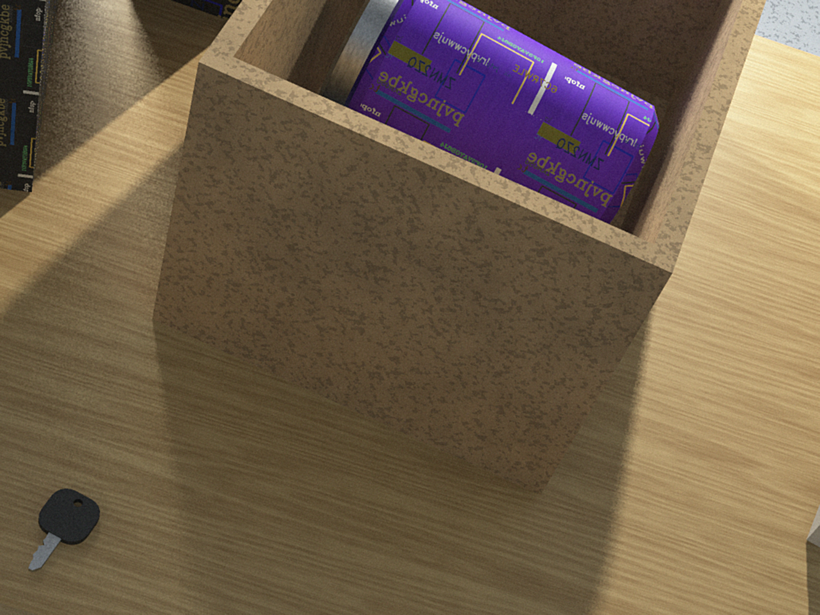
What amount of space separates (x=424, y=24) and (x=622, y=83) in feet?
0.782

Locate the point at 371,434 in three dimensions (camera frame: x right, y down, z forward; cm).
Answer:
(-1.8, 5.9, 72.9)

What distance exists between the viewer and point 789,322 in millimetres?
835

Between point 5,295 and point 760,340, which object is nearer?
point 5,295

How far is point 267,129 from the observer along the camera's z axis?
621 mm

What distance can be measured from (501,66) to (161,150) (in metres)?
0.196

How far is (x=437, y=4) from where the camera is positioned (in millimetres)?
714

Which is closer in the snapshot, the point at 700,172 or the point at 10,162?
the point at 700,172

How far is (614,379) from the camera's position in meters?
0.783

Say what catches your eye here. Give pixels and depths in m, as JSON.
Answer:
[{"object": "key", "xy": [64, 523], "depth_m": 0.662}]

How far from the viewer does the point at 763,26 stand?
220.3 cm

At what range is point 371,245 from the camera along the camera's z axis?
64.9 cm

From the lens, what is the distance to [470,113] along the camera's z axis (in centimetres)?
70.6

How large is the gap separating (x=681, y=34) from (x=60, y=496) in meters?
0.433

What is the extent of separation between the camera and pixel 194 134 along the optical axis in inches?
25.11

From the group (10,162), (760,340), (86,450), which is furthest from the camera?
(760,340)

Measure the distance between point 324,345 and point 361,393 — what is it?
0.105 ft

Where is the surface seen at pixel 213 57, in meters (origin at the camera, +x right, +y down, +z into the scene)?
(-0.077, -0.097, 0.611)
